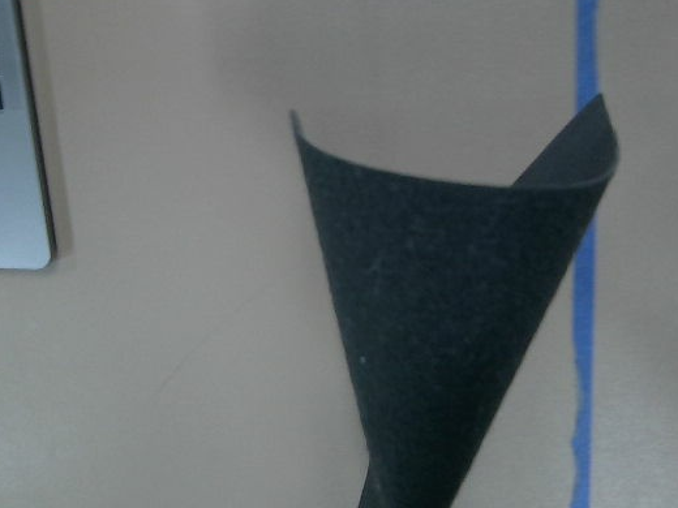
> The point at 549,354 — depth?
about 307 mm
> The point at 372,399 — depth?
about 108 mm
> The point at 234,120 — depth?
about 316 mm
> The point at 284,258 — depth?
about 328 mm
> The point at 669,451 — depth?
about 304 mm
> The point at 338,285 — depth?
about 110 mm
